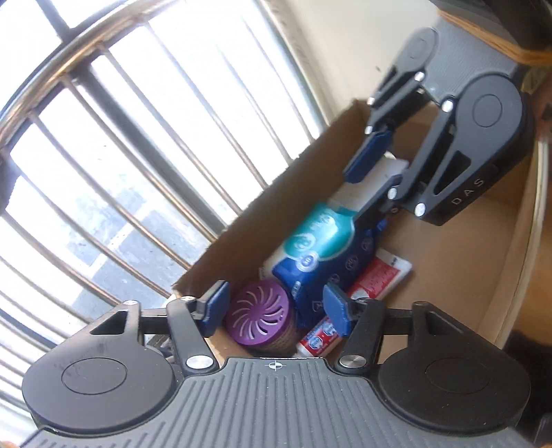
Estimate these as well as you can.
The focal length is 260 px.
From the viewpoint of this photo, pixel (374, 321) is 8.3 centimetres away.
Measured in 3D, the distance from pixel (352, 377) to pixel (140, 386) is 5.0 centimetres.
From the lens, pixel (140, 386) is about 4.6 centimetres away.
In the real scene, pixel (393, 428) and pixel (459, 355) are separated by 3.1 centimetres, point to point.
